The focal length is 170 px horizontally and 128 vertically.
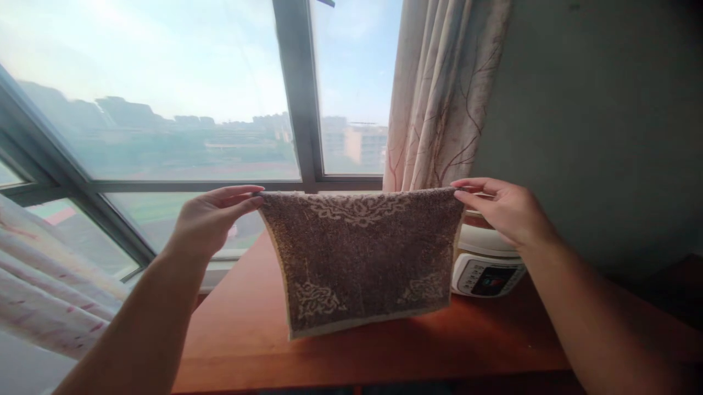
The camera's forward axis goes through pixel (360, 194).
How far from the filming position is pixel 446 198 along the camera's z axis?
0.868 feet

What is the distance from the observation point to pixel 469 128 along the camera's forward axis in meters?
0.51

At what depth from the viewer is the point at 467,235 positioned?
1.033ft

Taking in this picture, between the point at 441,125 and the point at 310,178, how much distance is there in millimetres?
550

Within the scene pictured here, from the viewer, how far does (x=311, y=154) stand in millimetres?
678

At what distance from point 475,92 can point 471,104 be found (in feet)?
0.11

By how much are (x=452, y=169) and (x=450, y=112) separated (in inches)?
9.09

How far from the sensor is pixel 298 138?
63.3 centimetres

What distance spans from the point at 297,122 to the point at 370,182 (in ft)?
1.34

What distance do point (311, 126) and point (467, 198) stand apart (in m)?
0.59

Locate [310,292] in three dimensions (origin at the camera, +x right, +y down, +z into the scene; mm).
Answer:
(-95, 246, 329)

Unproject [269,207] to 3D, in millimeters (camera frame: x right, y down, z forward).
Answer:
(-144, 27, 278)

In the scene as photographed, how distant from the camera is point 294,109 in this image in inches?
22.85

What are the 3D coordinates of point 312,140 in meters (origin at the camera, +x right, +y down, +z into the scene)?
(-0.175, -0.266, 0.642)

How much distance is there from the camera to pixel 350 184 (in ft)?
2.55

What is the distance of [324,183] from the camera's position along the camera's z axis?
2.543ft

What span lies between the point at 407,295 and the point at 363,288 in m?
0.09

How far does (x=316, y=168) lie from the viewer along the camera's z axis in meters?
0.72
